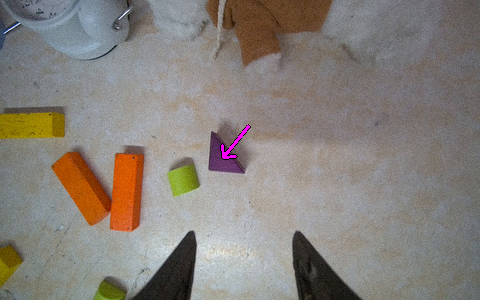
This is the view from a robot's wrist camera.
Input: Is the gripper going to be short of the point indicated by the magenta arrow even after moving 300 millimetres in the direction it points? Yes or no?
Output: No
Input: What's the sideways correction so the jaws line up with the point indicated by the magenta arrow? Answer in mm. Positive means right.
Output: -21
